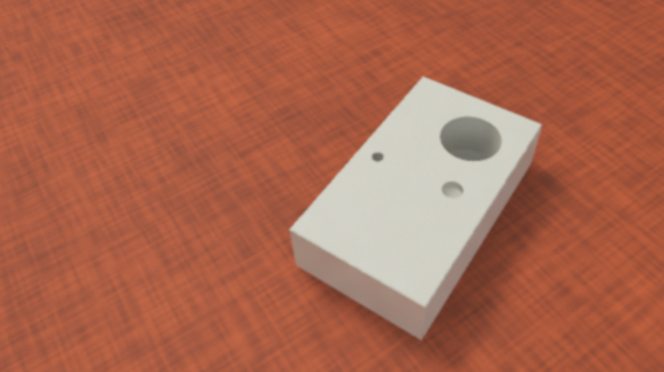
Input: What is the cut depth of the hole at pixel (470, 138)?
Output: 0.022 meters
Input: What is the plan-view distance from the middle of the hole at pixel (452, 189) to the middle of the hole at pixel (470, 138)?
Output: 0.031 meters
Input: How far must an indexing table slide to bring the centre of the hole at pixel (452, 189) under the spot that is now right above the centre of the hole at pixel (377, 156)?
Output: 0.035 meters
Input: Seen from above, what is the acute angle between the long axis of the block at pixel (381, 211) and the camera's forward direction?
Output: 39 deg
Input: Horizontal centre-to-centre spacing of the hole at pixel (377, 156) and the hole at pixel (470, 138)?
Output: 0.042 meters
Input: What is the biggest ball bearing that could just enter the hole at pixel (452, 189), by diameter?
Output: 0.009 meters
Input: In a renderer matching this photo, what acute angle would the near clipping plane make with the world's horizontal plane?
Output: 38 deg
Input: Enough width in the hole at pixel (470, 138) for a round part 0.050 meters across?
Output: No
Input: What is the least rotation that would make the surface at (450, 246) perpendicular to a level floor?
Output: 90 deg
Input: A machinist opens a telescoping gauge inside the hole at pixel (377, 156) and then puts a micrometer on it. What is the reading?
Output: 0.006 meters
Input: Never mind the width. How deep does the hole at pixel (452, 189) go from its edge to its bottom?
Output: 0.004 meters
